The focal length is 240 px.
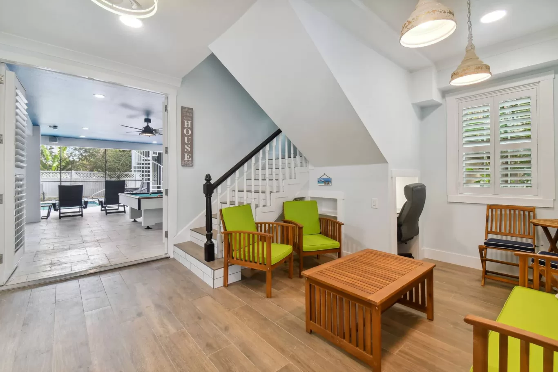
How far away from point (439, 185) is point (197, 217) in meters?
3.91

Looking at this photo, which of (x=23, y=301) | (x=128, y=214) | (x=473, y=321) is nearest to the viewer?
(x=473, y=321)

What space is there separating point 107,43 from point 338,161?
3.29 m

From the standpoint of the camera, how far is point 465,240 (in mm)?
3494

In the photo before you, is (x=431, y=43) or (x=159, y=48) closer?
(x=431, y=43)

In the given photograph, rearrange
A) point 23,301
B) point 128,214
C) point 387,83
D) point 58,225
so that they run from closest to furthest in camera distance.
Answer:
point 23,301 → point 387,83 → point 58,225 → point 128,214

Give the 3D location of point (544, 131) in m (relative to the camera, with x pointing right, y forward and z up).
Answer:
(3.19, 2.89, 0.66)

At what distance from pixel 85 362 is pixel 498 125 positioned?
195 inches

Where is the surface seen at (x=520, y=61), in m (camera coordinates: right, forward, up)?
(2.92, 2.91, 1.50)

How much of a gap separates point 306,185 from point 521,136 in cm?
291

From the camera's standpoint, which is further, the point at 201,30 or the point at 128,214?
the point at 128,214

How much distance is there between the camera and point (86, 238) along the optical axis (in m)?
4.76

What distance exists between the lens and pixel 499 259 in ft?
10.6

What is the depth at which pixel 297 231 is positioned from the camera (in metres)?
3.30

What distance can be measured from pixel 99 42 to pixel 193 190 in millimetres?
2200

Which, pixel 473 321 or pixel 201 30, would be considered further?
pixel 201 30

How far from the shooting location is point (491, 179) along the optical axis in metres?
3.28

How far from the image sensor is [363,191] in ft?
11.6

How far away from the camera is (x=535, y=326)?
1275 millimetres

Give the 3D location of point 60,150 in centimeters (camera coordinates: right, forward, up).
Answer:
(-917, 1011, 150)

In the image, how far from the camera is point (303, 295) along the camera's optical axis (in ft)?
8.48

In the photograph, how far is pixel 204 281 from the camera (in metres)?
2.89

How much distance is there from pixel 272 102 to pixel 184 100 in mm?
1541
